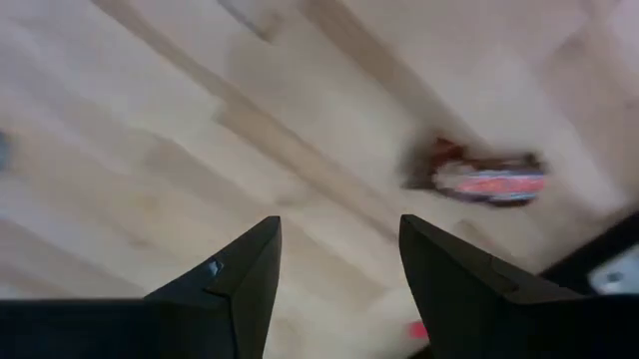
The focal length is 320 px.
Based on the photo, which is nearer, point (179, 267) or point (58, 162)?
point (58, 162)

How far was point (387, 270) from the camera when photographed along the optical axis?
265 mm

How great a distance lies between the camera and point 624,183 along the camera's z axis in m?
0.23

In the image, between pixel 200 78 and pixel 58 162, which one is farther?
pixel 58 162

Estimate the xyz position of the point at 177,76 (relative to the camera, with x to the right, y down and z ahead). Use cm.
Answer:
(-8.5, -6.1, 19.4)

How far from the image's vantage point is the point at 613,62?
0.19 metres

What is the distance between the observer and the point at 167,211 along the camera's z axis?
0.783 feet

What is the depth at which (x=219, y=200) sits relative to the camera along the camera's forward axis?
23.4cm

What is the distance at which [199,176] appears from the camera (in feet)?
0.74

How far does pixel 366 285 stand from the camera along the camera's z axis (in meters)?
0.27

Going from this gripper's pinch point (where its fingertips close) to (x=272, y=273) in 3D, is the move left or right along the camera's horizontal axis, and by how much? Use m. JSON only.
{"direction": "left", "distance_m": 0.023}

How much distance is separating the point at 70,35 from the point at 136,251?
0.16 m

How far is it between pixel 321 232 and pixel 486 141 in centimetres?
13.1

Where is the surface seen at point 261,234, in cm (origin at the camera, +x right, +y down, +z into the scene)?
(-1.6, 1.6, 8.8)

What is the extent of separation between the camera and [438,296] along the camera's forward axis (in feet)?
0.26

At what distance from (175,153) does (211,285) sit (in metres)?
0.18

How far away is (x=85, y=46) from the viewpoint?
18.6cm

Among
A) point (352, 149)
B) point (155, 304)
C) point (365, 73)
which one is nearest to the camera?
point (155, 304)

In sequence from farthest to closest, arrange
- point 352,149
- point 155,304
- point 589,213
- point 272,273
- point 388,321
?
point 388,321 → point 589,213 → point 352,149 → point 272,273 → point 155,304

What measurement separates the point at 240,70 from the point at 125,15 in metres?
0.07

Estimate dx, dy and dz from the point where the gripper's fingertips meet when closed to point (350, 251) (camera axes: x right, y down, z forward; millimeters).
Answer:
(15, 40, 147)

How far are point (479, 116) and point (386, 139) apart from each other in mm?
60

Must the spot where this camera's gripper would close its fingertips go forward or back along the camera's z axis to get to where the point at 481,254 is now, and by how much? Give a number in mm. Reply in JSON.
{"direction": "back", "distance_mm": 34}

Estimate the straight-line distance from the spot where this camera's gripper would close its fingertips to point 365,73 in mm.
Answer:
118

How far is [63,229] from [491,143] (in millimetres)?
318

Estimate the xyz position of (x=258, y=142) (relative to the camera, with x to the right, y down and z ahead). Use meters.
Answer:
(-0.040, -0.023, 0.213)

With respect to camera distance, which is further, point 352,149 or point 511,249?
point 511,249
